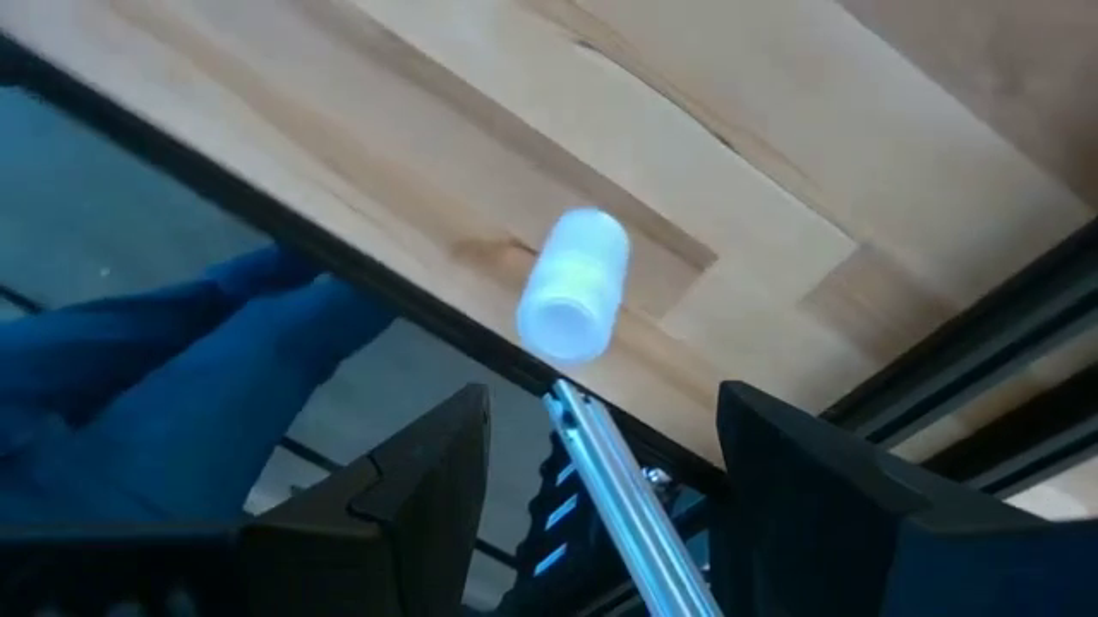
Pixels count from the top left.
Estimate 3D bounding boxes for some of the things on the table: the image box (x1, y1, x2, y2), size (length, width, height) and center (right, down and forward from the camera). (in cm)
white plastic bottle: [516, 207, 630, 365]; [3.1, 2.9, 6.3]; [1.1, -1.3, 20.2] cm

